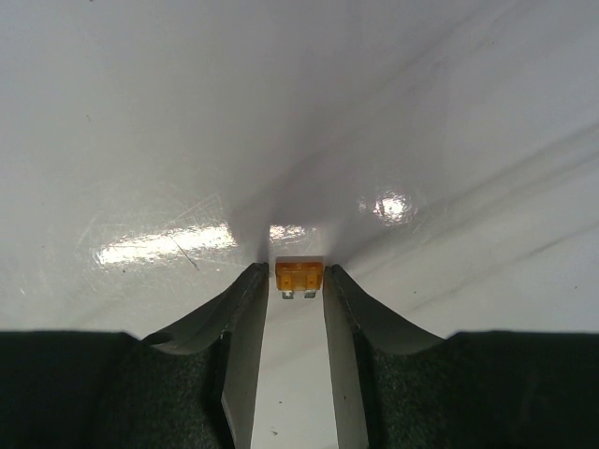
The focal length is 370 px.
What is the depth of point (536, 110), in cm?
11.8
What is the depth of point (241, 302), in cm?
9.7
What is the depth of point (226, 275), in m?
0.154
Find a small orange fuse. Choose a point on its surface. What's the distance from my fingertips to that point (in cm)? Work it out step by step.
Where the fingertips would meet: at (288, 271), depth ≈ 14.9 cm
Small orange fuse: at (298, 273), depth ≈ 14.8 cm
Ahead = object depth − fingertip depth = 14.8 − 14.9 = -0.1 cm
Right of the fingertips ≈ 0.4 cm
Down from the fingertips ≈ 0.1 cm
Straight-line distance = √(ahead² + right² + down²) = √((-0.1)² + 0.4² + 0.1²) = 0.4 cm
